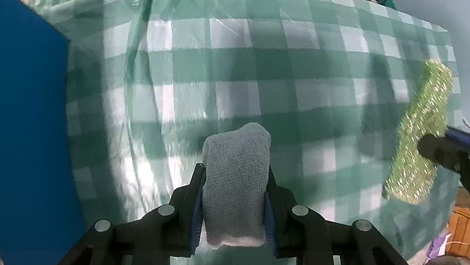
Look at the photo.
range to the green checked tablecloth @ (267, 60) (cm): 18.4
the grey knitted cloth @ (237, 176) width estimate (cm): 3.0
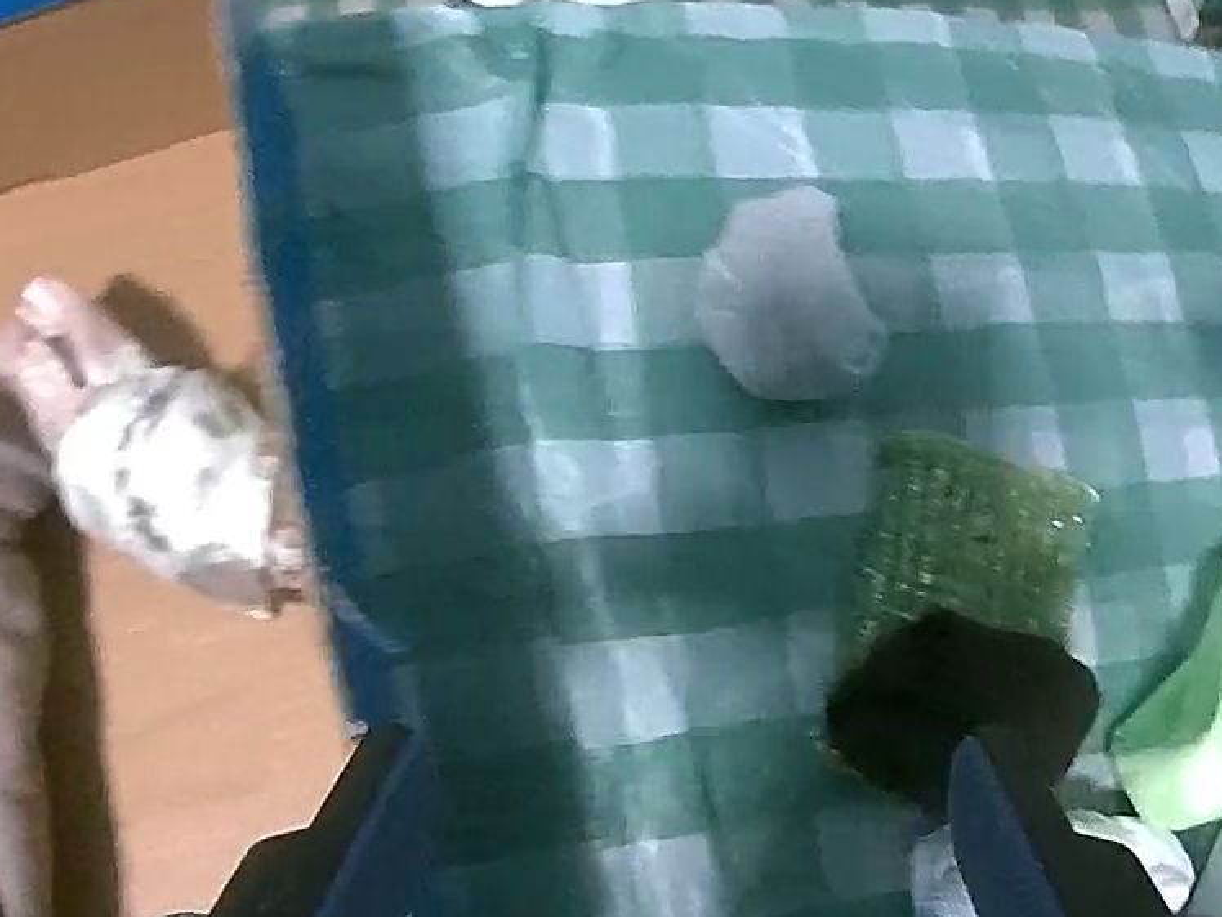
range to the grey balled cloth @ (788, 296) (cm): 28.7
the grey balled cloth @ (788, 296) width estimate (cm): 5.0
